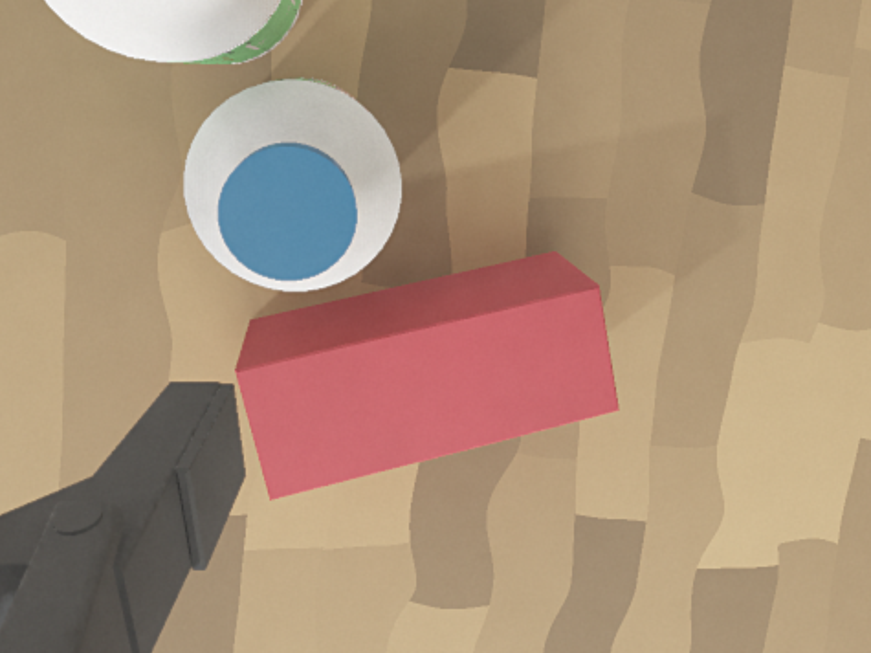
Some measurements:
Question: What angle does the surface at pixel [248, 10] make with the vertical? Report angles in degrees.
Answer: Approximately 25°

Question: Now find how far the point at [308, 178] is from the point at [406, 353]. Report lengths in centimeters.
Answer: Approximately 11.9 centimeters

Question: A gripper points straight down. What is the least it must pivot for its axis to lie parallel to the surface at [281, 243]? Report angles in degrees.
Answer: Approximately 90°

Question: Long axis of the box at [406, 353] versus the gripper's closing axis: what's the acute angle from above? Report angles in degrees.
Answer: Approximately 11°

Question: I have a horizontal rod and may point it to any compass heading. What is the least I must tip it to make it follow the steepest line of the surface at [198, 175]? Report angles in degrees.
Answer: Approximately 63°

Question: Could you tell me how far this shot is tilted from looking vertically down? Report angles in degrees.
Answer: Approximately 17°

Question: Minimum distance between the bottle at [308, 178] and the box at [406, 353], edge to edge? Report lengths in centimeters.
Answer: Approximately 3.1 centimeters

